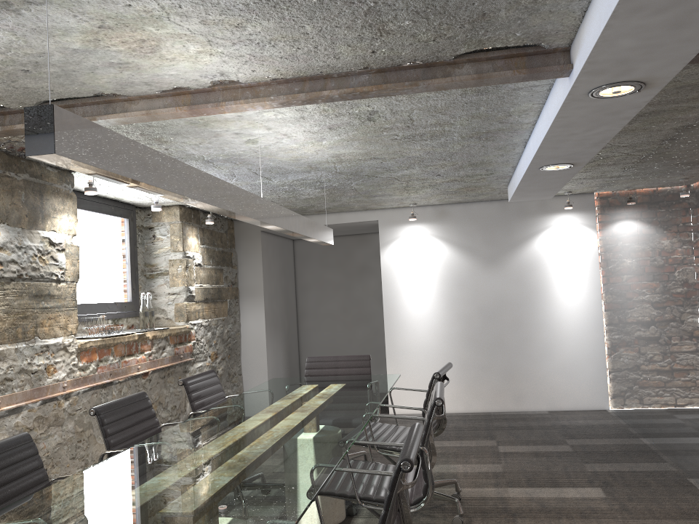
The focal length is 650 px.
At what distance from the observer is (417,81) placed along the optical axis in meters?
2.47

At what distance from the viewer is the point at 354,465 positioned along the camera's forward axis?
10.0ft

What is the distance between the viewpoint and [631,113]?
2881 millimetres

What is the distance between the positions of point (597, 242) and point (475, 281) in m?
1.25

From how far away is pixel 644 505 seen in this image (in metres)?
3.62

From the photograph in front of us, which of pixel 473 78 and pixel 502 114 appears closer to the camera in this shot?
pixel 473 78

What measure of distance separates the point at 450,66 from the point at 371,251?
5.72 metres

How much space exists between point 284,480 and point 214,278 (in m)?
4.53

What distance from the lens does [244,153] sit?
12.7 feet

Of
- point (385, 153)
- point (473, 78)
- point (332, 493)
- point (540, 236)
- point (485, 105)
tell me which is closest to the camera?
point (473, 78)

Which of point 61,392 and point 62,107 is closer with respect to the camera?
point 62,107

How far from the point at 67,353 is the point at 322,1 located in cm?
292

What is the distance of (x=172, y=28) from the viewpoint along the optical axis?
2.05 meters

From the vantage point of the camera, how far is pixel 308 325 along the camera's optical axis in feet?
27.2

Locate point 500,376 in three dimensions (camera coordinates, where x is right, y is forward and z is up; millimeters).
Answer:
(1531, 6521, -1156)

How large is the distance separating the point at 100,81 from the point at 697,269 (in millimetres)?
3323

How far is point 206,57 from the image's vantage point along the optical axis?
2.30m

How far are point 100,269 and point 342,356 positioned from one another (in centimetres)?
206

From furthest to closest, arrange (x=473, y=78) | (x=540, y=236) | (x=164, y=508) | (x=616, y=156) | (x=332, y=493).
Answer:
(x=540, y=236)
(x=616, y=156)
(x=332, y=493)
(x=473, y=78)
(x=164, y=508)

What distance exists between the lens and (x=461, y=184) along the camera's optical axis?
545 cm

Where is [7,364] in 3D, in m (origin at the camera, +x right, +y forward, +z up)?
(-1.81, 3.41, -0.54)

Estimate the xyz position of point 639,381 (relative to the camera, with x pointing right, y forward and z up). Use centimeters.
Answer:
(232, 515, -96)
